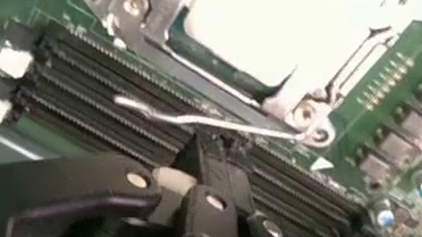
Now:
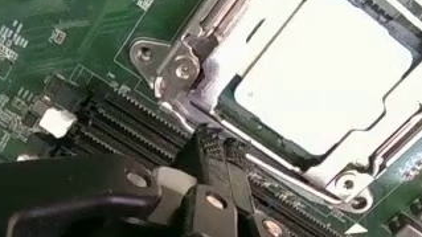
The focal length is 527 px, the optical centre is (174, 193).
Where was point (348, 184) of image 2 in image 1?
[306, 115]
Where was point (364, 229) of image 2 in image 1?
[330, 164]
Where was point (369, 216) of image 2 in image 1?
[333, 149]
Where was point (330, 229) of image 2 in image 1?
[295, 166]
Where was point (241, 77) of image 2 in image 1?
[188, 8]
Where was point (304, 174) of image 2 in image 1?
[262, 107]
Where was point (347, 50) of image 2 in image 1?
out of view
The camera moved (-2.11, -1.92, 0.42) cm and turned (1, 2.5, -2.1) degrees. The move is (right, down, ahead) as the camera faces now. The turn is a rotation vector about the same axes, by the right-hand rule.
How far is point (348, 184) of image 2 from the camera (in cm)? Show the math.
In image 1: (306, 115)
Lens distortion: small
With the camera's turn undone = (306, 115) rotated by (-1, -2.5, 2.1) degrees = (284, 130)
Shift in x = 284 - 348 = -64 px
Pixels from centre = 284 - 174 = 110 px
Depth = (focal length * move right - pixels from centre * move ahead) / shift = (527 * (-2.11) - 110 * 0.42) / (-64) = (-1111.97 - 46.2) / (-64) = -1158.17 / (-64) = 18.1 cm
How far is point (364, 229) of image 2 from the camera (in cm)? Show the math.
In image 1: (330, 164)
Lens distortion: small
With the camera's turn undone = (330, 164) rotated by (-1, -2.5, 2.1) degrees = (306, 179)
Shift in x = 306 - 364 = -58 px
Pixels from centre = 306 - 174 = 132 px
Depth = (focal length * move right - pixels from centre * move ahead) / shift = (527 * (-2.11) - 132 * 0.42) / (-58) = (-1111.97 - 55.44) / (-58) = -1167.41 / (-58) = 20.1 cm
